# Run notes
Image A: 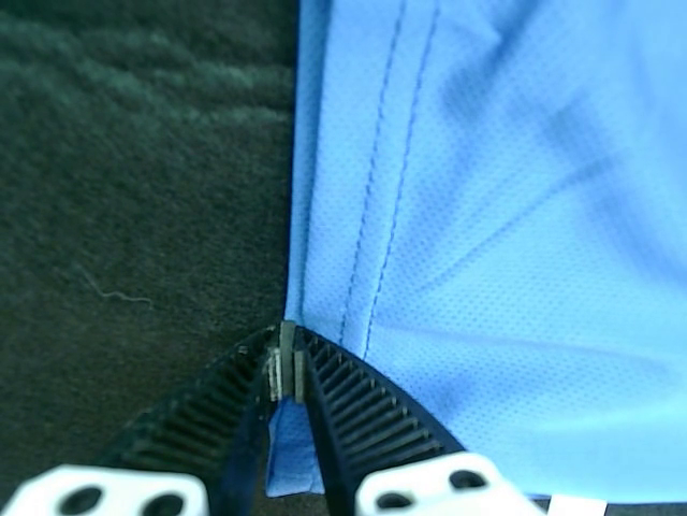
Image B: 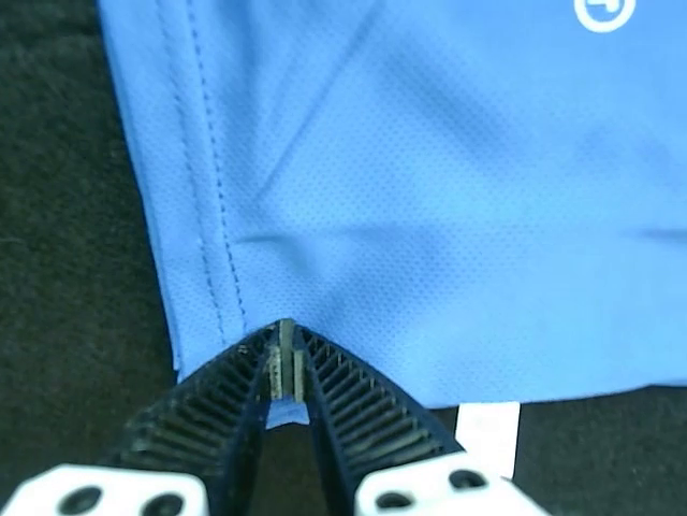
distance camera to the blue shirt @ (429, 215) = 11.2 centimetres.
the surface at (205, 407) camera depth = 9.2 centimetres.
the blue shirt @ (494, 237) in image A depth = 10.7 centimetres.
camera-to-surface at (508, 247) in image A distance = 10.9 centimetres.
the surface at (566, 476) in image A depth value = 13.3 centimetres.
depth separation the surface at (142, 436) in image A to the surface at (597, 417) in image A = 4.2 centimetres.
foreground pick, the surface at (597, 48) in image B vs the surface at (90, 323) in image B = The surface at (597, 48) in image B.
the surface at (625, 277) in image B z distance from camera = 12.0 centimetres.
